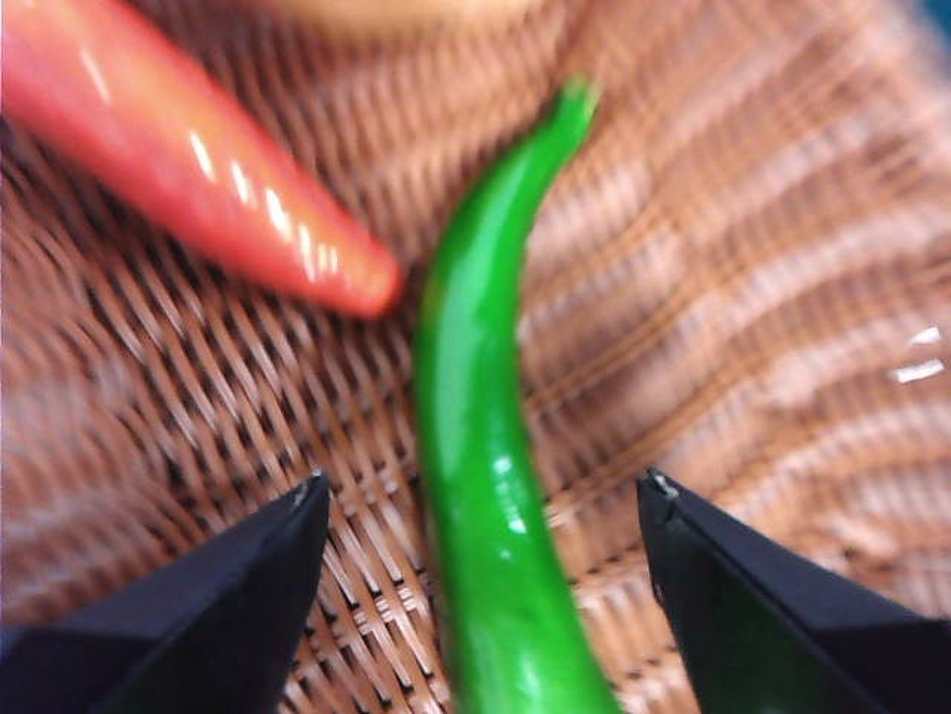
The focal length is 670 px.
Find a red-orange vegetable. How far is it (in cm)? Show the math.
Pixel: (195, 165)
Edges: (150, 220), (234, 99)
Size in the image = sqrt((234 - 150)^2 + (220 - 99)^2) = 147 px
Real size: about 3.1 cm
Distance from the camera = focal length * real size / size in the image = 670 * 3.1 / 147 = 14.1 cm
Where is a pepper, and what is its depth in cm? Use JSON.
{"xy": [483, 448], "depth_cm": 14.3}
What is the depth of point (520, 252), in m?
0.161
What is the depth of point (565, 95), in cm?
17.0
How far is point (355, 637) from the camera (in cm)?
15.4
